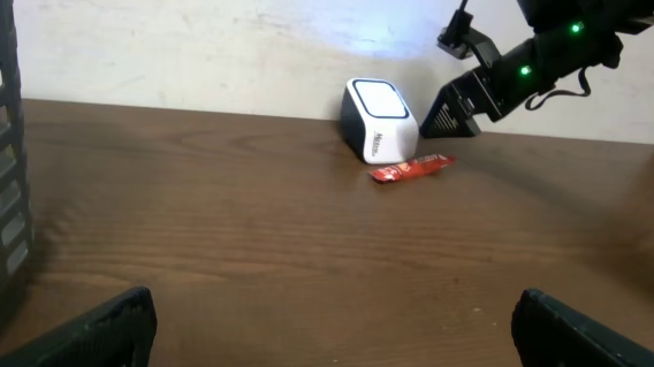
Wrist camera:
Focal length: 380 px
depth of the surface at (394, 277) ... 0.354 metres.
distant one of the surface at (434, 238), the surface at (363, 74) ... The surface at (363, 74).
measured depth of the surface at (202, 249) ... 0.342 metres.
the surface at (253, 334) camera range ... 0.279 metres.
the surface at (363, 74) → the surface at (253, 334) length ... 0.459 metres.
